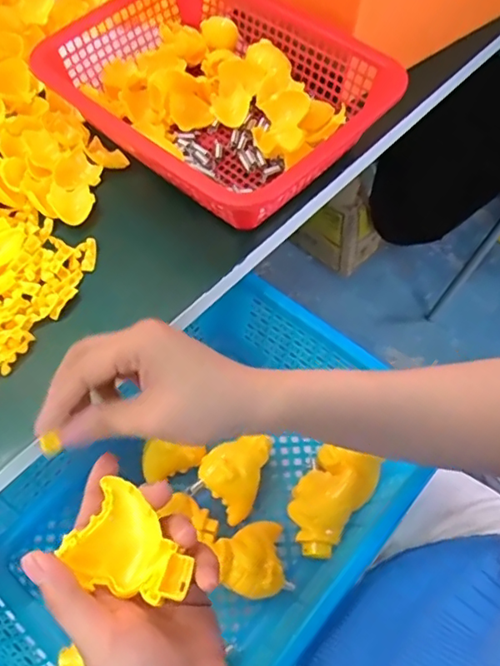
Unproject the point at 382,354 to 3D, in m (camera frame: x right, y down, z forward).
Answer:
(0.303, 0.049, 1.291)

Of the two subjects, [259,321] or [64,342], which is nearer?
[64,342]

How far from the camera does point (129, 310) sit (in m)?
0.472

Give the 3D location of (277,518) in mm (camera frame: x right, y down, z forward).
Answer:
(24, 161, 487)

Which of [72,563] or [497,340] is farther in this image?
[497,340]

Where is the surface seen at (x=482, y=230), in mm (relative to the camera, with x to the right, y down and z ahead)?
(619, -273, 1520)

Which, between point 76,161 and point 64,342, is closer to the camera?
point 64,342

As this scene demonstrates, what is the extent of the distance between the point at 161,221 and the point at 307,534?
287mm

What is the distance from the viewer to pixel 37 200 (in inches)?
18.83

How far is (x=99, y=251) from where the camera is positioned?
0.470 m

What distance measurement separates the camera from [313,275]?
55.70 inches

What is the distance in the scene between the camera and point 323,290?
139.5 centimetres

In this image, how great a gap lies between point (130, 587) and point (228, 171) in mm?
367

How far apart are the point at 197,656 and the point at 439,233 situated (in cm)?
106.0

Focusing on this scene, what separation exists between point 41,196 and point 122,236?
8.0 centimetres

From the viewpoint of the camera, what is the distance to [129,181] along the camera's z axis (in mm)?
513

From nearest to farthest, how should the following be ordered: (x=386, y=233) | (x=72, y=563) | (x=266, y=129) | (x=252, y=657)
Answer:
(x=72, y=563) < (x=252, y=657) < (x=266, y=129) < (x=386, y=233)

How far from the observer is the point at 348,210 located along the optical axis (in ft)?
3.993

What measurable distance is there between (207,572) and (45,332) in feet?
0.780

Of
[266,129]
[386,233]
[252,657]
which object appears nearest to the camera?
[252,657]

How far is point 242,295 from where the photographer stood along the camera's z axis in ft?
1.742

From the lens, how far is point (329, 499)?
1.489 feet

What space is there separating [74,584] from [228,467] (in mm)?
204
